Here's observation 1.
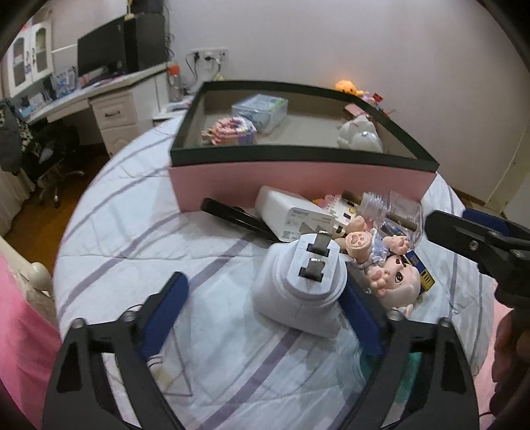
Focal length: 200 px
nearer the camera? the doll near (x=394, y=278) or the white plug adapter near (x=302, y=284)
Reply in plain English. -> Pretty sure it's the white plug adapter.
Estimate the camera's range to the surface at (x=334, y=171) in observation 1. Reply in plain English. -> The camera is 0.155 meters from the surface at (x=334, y=171) in observation 1.
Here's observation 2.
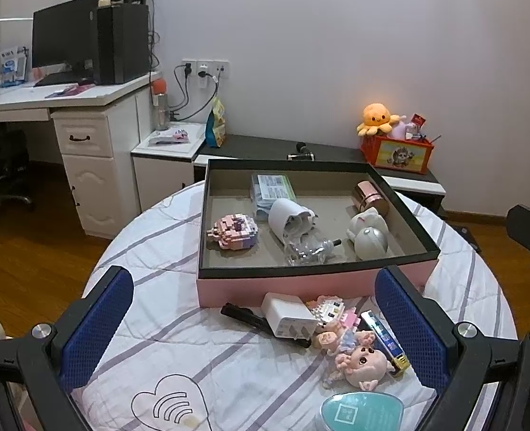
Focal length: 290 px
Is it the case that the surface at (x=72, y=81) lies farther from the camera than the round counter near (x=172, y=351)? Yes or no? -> yes
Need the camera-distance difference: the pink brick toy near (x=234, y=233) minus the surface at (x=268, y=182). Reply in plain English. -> Just about -0.085 meters.
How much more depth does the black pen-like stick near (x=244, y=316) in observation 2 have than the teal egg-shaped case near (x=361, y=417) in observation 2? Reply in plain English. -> That's about 0.098 meters.
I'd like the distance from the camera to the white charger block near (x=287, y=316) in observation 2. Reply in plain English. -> 0.252 meters or so.
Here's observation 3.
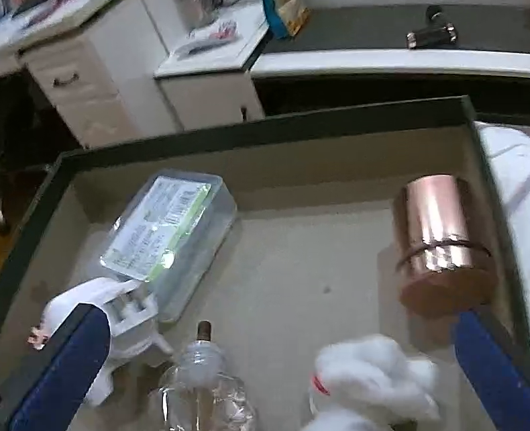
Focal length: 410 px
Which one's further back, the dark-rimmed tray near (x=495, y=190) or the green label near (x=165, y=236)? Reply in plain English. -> It's the green label.
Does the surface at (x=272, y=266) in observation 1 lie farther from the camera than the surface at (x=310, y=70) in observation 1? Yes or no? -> no
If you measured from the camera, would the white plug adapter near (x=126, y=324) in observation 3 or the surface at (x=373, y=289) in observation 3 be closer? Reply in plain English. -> That would be the white plug adapter near (x=126, y=324) in observation 3.
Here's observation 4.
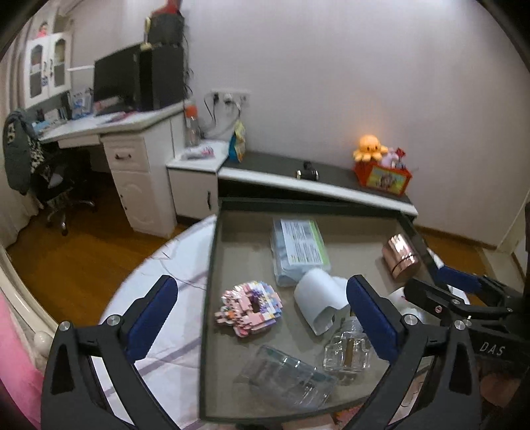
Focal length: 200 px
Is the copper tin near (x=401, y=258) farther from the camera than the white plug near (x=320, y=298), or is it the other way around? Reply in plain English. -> It would be the copper tin.
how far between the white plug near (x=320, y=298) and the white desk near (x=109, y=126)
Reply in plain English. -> About 1.079 meters.
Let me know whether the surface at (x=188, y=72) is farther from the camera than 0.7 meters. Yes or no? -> yes
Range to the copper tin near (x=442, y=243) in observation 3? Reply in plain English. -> It's about 0.163 meters away.
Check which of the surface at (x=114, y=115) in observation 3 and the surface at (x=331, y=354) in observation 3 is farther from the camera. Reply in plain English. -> The surface at (x=114, y=115) in observation 3 is deeper.
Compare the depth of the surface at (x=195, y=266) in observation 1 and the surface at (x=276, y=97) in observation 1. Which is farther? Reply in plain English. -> The surface at (x=276, y=97) in observation 1.
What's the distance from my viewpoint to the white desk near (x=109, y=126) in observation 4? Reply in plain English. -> It's roughly 0.708 meters from the lens.
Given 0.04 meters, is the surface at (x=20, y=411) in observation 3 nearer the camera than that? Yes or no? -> no
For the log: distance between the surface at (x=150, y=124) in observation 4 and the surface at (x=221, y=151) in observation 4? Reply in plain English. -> Best guess: 0.463 meters.
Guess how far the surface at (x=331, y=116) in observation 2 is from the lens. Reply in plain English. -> Its depth is about 1.411 meters.
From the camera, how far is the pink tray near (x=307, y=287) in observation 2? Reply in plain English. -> The depth is 0.296 meters.
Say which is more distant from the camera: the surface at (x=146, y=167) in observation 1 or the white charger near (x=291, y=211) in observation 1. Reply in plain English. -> the surface at (x=146, y=167) in observation 1
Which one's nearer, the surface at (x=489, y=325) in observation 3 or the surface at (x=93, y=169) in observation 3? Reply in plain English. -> The nearer one is the surface at (x=489, y=325) in observation 3.
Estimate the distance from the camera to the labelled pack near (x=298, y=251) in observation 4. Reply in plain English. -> Depth: 0.223 meters.
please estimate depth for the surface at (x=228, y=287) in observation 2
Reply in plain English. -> Looks like 0.282 meters.
